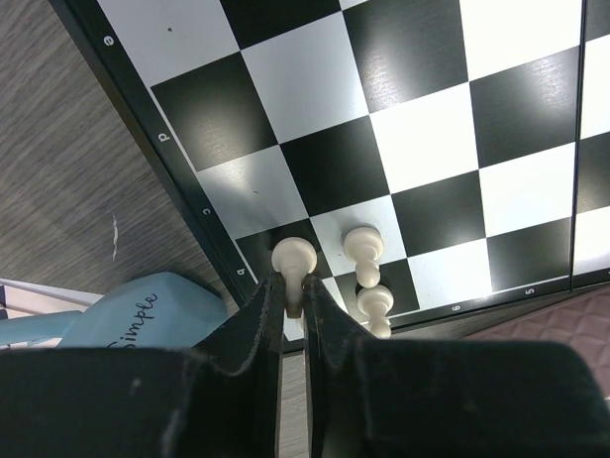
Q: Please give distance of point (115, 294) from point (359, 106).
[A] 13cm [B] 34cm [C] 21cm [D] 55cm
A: A
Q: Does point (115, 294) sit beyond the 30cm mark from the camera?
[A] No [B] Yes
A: A
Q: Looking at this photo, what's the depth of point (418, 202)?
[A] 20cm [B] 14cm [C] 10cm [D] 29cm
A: B
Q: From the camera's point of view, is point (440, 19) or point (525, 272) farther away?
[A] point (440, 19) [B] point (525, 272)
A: B
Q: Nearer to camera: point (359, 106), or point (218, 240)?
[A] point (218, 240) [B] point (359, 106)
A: B
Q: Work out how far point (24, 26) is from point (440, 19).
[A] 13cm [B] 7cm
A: A
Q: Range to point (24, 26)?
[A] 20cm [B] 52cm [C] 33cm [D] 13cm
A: D
